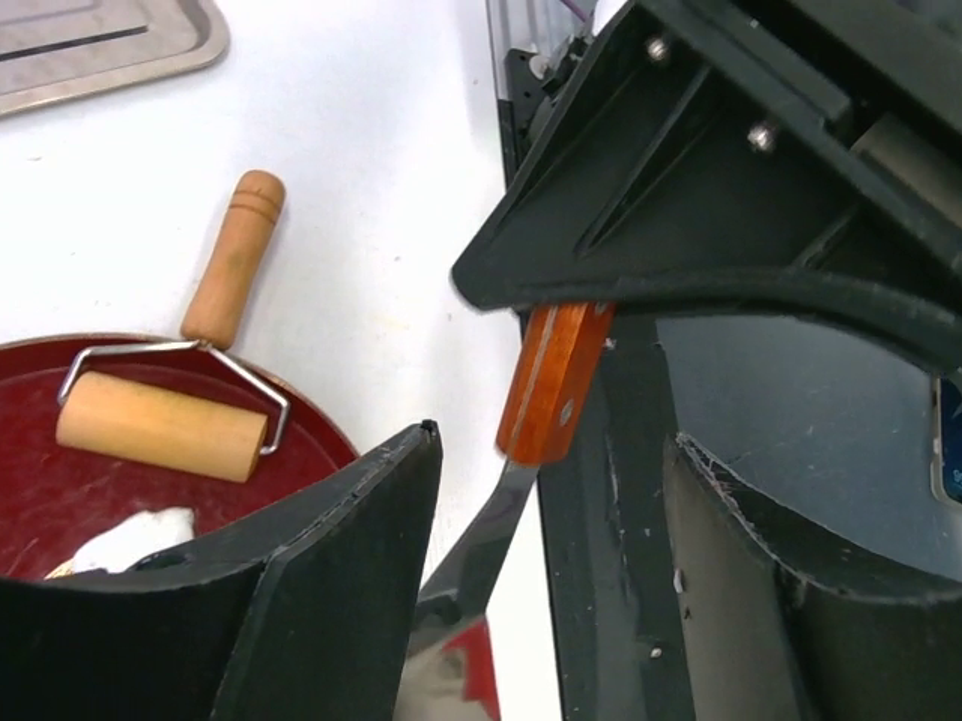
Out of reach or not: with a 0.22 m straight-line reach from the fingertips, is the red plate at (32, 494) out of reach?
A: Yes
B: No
A
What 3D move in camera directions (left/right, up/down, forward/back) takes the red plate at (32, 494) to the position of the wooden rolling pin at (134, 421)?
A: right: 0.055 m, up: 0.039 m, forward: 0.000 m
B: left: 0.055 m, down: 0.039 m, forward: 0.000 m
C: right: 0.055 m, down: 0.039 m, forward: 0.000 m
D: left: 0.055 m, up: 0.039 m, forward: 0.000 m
A
